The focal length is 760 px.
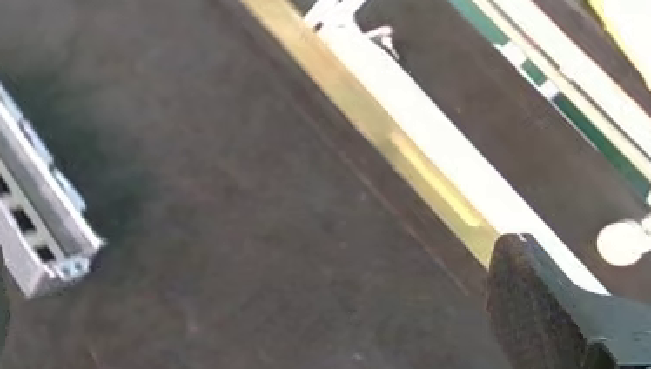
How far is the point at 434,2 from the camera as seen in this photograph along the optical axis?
1656mm

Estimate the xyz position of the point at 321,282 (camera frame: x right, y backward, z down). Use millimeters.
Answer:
(-4, -389, 50)

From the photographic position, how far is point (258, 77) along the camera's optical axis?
46.2 cm

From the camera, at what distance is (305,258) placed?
1.289ft

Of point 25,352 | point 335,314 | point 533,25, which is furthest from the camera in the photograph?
point 533,25

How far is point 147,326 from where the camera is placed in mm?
314

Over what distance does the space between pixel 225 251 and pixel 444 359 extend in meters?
0.13

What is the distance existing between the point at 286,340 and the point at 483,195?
0.946 feet

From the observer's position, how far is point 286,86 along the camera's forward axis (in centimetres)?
47.1

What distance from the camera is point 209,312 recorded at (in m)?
0.34

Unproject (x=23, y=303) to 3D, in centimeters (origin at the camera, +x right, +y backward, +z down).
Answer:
(-12.1, -28.9, 4.8)

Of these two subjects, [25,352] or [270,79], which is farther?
[270,79]

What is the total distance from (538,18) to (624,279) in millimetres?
640

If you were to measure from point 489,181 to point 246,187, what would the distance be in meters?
0.28

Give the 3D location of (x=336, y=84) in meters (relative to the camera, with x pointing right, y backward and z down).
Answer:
(0.005, -0.496, -0.064)

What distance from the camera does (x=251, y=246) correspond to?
0.38 metres

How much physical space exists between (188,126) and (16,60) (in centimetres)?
9.5

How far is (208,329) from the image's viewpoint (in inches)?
13.03

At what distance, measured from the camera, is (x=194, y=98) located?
0.42m

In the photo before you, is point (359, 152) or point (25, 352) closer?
point (25, 352)

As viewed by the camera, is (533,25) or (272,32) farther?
(533,25)

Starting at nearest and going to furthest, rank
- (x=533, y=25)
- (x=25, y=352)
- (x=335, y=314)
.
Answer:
(x=25, y=352), (x=335, y=314), (x=533, y=25)

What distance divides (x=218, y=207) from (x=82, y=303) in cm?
9.8
